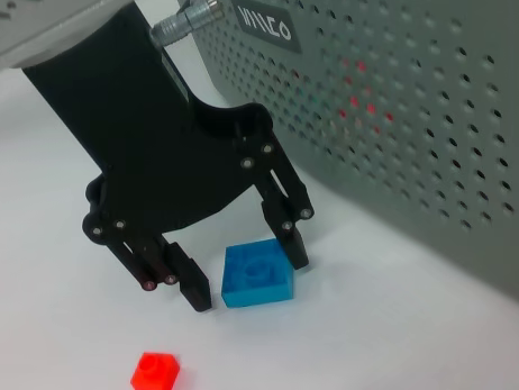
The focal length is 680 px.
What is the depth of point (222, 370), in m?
0.293
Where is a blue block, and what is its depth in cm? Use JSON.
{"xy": [258, 271], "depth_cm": 31.9}
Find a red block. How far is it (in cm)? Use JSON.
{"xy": [156, 372], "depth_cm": 29.4}
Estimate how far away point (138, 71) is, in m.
0.227
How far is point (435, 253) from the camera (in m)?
0.304
